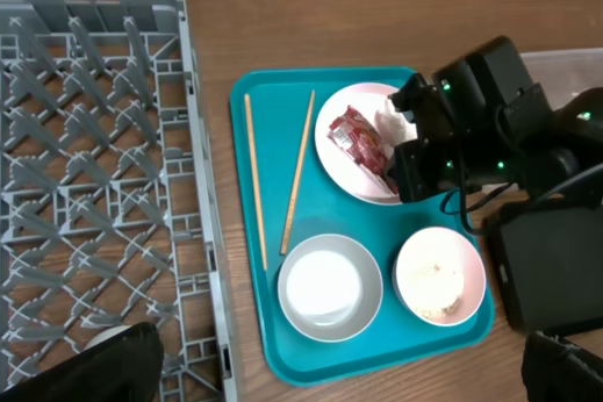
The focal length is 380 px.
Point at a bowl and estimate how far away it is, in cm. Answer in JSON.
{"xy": [331, 285], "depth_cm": 46.5}
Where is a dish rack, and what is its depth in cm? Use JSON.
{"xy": [59, 133], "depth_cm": 43.8}
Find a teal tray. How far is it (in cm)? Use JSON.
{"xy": [397, 341], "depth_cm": 47.1}
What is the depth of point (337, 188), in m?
0.51
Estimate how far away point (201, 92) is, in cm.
48.7
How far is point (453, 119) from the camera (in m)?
0.35
